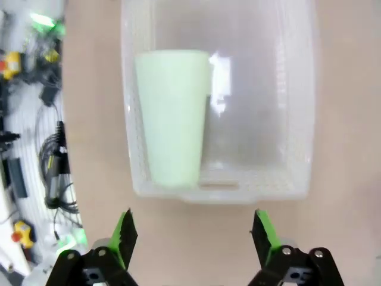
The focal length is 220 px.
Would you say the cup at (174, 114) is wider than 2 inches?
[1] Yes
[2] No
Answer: 1
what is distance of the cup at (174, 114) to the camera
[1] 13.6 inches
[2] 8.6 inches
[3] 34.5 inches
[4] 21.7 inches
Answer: 2
